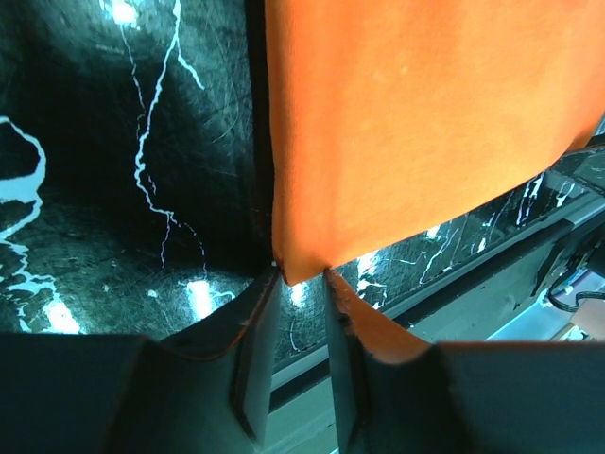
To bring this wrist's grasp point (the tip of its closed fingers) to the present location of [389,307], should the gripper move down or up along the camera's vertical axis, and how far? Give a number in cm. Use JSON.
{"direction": "down", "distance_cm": 3.1}

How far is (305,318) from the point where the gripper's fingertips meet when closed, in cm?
4.1

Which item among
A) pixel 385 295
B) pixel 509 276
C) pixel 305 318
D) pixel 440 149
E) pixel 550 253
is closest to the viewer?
pixel 440 149

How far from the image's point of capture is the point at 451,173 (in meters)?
0.155

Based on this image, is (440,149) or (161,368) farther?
(440,149)

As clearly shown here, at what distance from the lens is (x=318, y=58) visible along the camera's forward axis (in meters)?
0.095

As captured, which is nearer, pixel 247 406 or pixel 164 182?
pixel 247 406

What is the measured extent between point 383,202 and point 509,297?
284mm

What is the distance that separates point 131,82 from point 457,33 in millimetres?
96

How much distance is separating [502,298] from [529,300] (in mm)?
84

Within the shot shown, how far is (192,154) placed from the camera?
104 millimetres

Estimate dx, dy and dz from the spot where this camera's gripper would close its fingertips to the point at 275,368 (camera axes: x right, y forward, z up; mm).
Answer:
(-13, 49, -55)

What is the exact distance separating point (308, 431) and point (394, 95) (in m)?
0.235

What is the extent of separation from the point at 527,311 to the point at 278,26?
18.49 inches

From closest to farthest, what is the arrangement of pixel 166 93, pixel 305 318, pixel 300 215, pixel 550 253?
pixel 166 93 → pixel 300 215 → pixel 305 318 → pixel 550 253

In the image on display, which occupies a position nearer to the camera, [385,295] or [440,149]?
[440,149]

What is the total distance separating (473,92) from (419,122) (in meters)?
0.025

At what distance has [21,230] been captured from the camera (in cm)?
9.0

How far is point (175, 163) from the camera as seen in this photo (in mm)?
103

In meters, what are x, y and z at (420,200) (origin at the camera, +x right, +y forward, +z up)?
(0.049, 0.156, 0.013)

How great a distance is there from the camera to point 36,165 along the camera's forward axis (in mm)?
84

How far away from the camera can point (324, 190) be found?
0.122 m

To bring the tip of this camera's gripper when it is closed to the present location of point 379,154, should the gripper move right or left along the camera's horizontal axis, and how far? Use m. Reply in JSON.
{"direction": "right", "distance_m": 0.028}

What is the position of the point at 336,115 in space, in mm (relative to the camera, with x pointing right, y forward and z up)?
(9, 108, 34)

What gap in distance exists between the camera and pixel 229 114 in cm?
10.4

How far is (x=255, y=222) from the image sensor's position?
0.431 ft

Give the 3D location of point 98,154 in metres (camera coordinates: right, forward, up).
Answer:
(-0.051, 0.091, 0.019)
